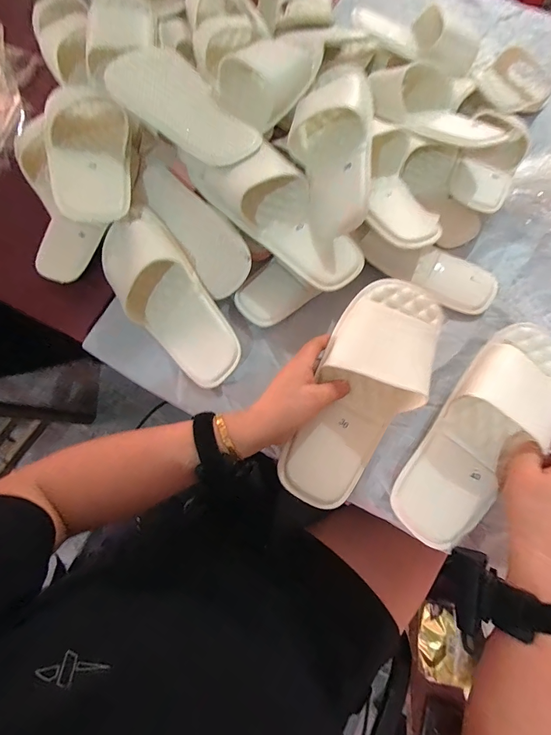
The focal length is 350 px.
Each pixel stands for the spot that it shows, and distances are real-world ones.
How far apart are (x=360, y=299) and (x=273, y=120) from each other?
27.0 cm

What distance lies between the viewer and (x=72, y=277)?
490 mm

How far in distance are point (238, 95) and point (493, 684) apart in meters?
0.704

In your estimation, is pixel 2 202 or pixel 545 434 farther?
pixel 2 202

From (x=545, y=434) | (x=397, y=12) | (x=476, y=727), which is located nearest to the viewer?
(x=476, y=727)

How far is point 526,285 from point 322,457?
38.3cm

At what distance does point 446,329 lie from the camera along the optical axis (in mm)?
477

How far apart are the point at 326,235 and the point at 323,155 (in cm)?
10.2

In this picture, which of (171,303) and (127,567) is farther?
(171,303)

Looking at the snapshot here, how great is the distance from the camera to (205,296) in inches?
17.59

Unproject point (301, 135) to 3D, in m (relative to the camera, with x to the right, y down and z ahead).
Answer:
(0.035, -0.311, 0.469)

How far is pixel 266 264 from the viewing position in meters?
0.498

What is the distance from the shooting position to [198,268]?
0.459 metres

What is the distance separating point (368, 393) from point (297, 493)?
13.4cm

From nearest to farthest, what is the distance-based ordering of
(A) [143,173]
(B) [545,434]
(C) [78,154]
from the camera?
(B) [545,434] → (C) [78,154] → (A) [143,173]

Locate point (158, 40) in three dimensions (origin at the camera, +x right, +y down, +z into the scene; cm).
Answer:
(-18.9, -53.0, 56.4)

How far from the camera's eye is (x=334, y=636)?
0.408m

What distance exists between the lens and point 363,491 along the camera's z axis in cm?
41.9

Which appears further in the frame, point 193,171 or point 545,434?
point 193,171

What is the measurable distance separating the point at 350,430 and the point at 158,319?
0.291 m

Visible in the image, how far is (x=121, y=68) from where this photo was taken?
450mm

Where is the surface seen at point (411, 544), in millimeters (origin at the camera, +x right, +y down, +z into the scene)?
(197, 257, 504)

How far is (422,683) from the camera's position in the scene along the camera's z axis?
655 millimetres
